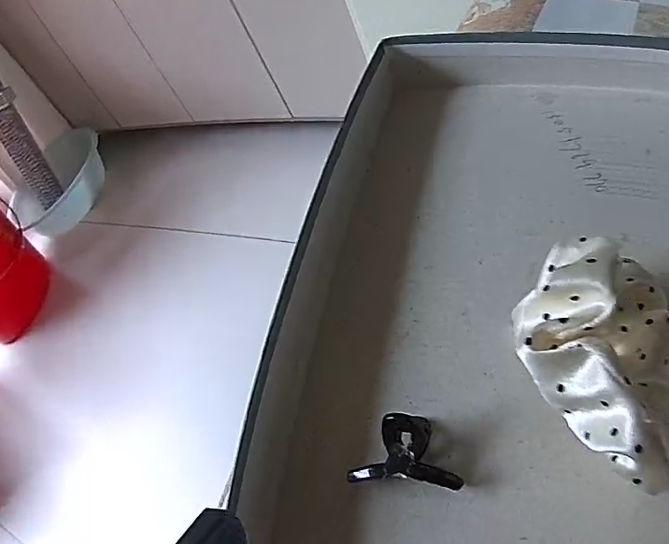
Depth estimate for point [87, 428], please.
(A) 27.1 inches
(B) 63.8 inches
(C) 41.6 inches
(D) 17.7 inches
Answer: (C) 41.6 inches
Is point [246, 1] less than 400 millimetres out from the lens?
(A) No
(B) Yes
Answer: (A) No
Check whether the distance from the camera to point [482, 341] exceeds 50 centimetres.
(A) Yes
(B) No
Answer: (B) No
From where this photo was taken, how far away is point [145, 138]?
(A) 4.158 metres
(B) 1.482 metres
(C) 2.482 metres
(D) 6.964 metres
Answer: (B) 1.482 metres
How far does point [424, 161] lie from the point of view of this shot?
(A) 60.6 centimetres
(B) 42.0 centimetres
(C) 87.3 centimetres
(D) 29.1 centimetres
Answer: (D) 29.1 centimetres
